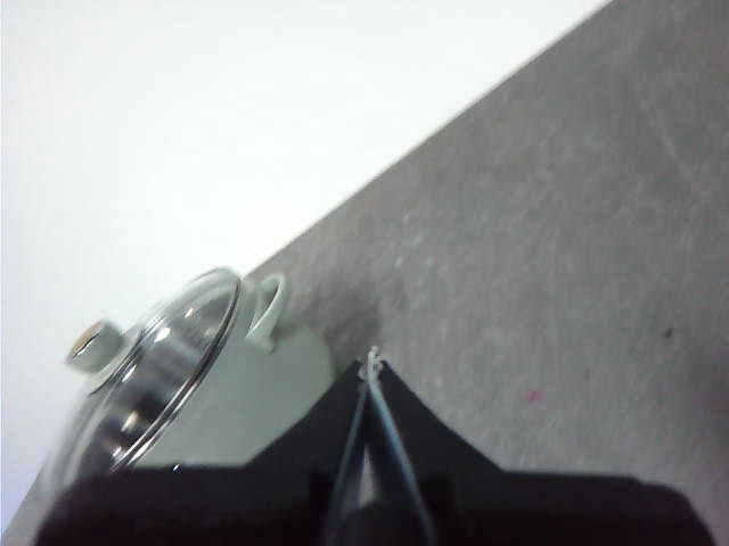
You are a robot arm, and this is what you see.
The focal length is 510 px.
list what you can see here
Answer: A pale green pot with a clear lid, a grey surface, a white background and the dark gripper fingers.
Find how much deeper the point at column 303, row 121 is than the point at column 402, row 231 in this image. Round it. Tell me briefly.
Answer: By about 12cm.
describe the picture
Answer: A tilted, slightly blurry view over a gripper shows a pale green lidded pot on a scuffed grey surface against a bright white background.
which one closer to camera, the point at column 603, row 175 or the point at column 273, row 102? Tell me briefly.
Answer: The point at column 603, row 175 is nearer.
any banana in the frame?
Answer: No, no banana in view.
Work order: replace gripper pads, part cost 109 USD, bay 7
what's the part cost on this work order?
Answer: The part cost is 109 USD.
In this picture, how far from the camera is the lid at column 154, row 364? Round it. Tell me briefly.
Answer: Somewhere near 48cm.
